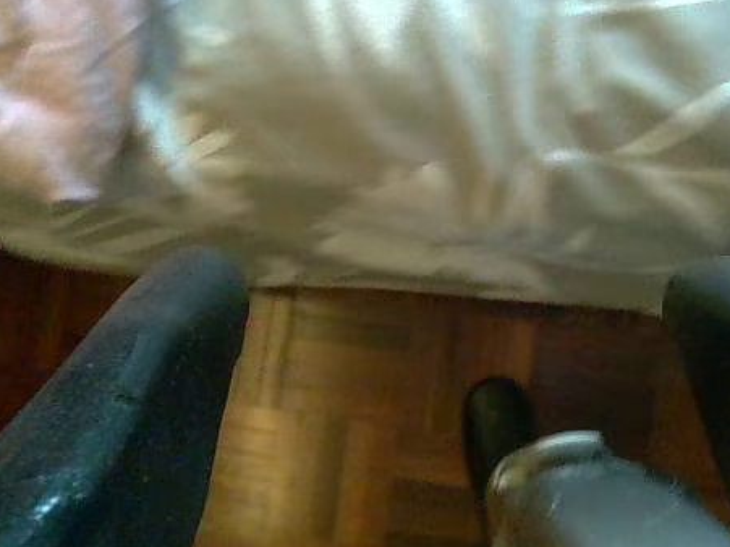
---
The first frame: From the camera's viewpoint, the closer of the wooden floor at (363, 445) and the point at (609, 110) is the point at (609, 110).
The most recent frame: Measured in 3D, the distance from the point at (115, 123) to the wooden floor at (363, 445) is 49.7 centimetres.
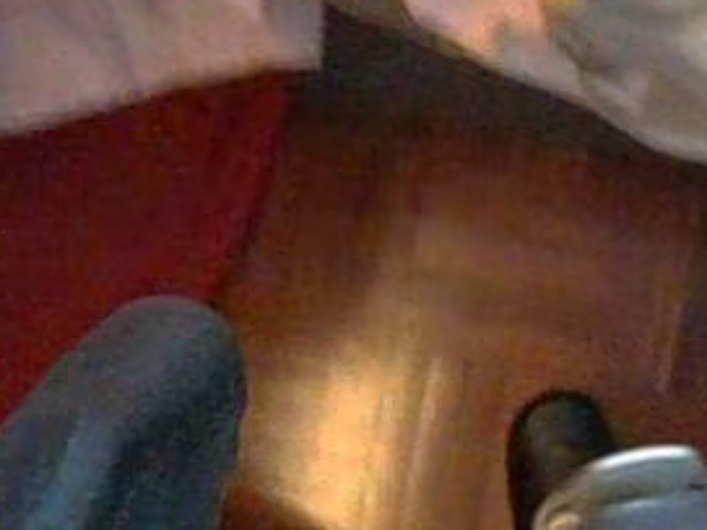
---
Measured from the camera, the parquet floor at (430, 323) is 66.1 centimetres away.
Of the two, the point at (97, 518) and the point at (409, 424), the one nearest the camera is the point at (97, 518).
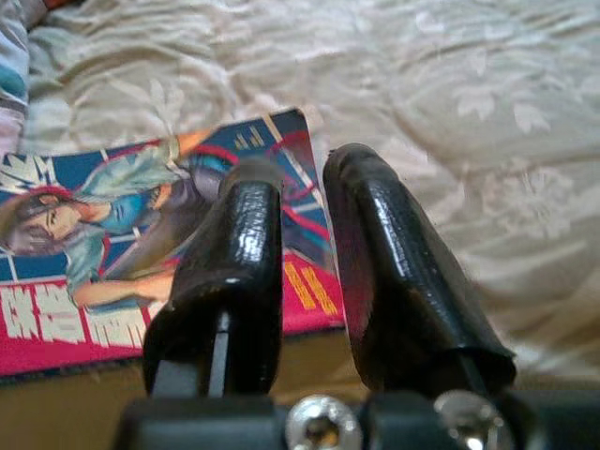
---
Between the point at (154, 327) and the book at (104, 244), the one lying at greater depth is the book at (104, 244).
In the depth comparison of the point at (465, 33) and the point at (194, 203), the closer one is the point at (194, 203).
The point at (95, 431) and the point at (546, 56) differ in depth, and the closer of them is the point at (95, 431).
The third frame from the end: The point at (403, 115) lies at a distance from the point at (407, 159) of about 1.9 centimetres.
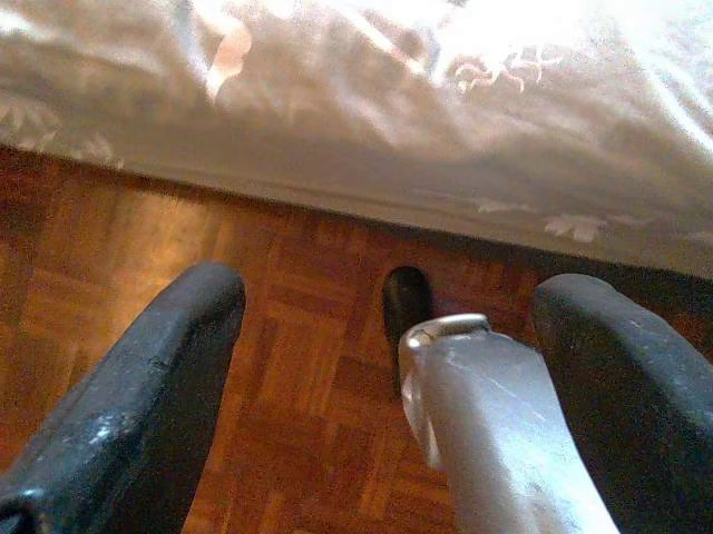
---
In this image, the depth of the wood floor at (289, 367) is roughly 69.0 centimetres.
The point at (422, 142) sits 26.3 centimetres from the camera.
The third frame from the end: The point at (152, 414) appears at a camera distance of 8.0 centimetres.
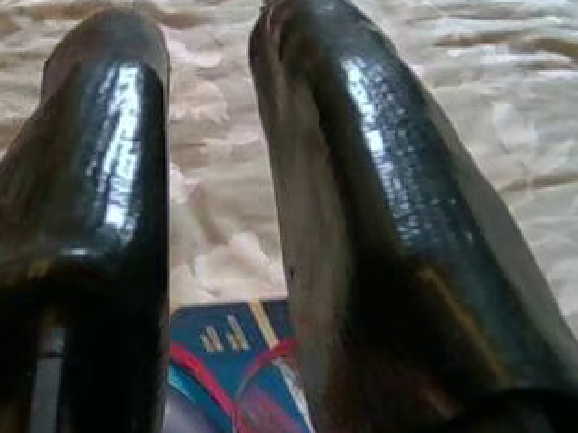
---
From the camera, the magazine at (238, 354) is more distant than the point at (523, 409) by 24.0 centimetres.
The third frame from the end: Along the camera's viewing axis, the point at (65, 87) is 33.5 centimetres out.
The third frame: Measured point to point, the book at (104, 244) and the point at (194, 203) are 5.6 centimetres apart.
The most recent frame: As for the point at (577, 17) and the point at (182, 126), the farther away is the point at (577, 17).
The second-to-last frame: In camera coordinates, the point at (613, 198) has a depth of 28.7 centimetres.
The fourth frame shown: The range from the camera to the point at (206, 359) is 7.7 centimetres.
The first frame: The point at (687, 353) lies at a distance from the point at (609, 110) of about 17.1 centimetres.
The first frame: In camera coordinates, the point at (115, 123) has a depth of 26.5 centimetres.
